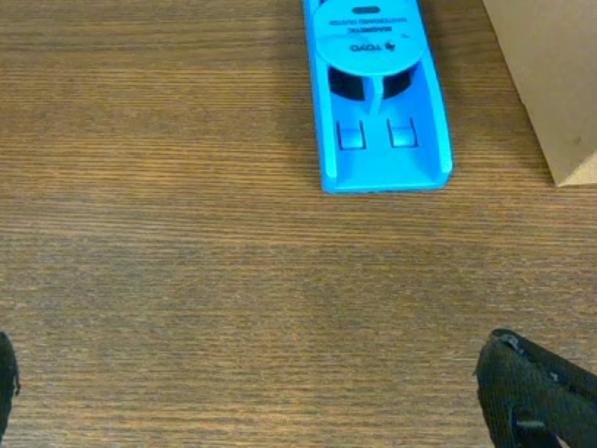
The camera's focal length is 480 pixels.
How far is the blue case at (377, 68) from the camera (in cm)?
20.9
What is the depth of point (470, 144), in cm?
21.6
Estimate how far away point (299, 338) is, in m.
0.178
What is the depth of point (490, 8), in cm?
24.8
